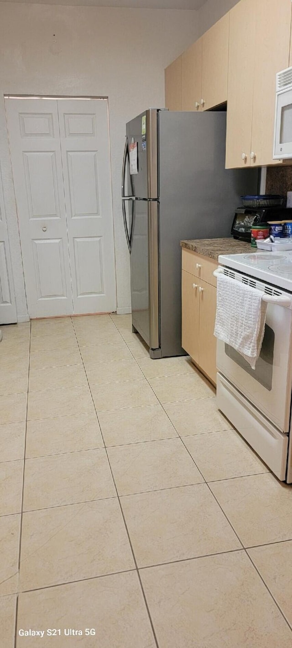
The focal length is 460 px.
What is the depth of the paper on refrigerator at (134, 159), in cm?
335.7
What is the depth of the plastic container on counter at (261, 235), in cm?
257.2
